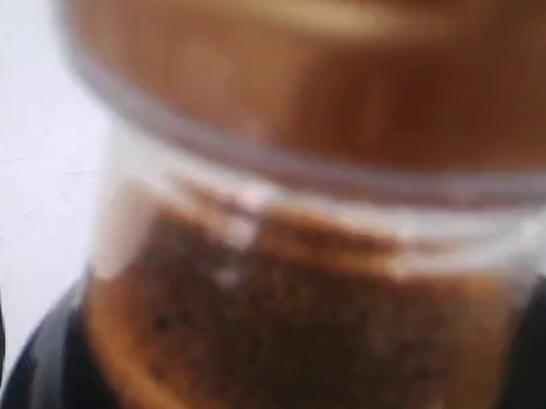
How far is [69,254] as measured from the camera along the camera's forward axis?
0.997 ft

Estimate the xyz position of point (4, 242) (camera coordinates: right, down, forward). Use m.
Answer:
(-0.127, 0.018, 0.303)

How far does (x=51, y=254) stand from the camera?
0.302 meters

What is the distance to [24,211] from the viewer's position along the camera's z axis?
31.9 cm

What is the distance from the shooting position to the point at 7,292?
0.283 metres

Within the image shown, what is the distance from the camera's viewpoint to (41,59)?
16.66 inches

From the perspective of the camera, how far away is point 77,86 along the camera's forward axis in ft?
1.331

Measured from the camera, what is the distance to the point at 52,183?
0.336 metres

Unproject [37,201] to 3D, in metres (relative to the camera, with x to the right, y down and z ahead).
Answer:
(-0.120, -0.001, 0.325)

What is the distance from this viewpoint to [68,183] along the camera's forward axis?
33.8 centimetres

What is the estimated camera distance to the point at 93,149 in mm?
362

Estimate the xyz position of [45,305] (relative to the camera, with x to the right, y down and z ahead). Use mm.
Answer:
(-99, 43, 281)
